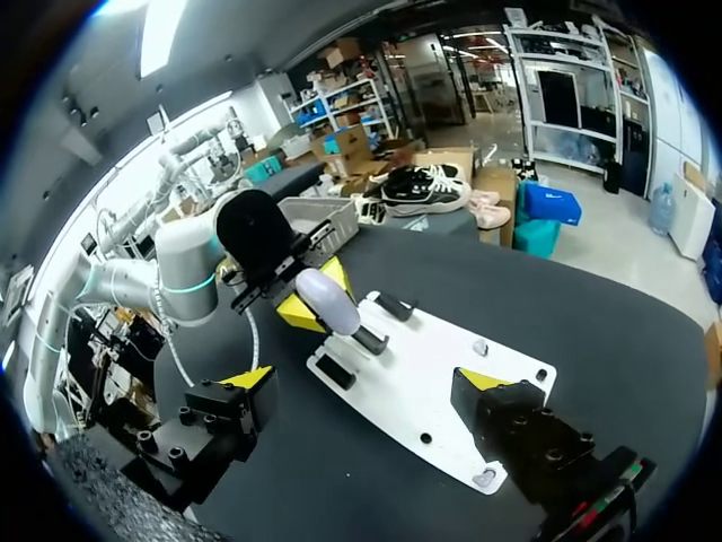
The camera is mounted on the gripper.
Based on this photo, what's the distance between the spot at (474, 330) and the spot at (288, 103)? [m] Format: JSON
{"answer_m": 5.544}

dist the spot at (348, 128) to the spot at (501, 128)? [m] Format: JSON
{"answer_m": 3.132}

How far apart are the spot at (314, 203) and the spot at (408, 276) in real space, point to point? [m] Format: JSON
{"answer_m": 0.382}

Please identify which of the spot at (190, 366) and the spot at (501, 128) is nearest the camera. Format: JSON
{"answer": "spot at (190, 366)"}

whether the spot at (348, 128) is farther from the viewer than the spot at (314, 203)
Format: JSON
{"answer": true}

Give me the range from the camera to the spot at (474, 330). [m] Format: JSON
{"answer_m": 0.286}

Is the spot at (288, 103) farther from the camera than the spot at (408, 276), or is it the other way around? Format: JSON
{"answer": "spot at (288, 103)"}

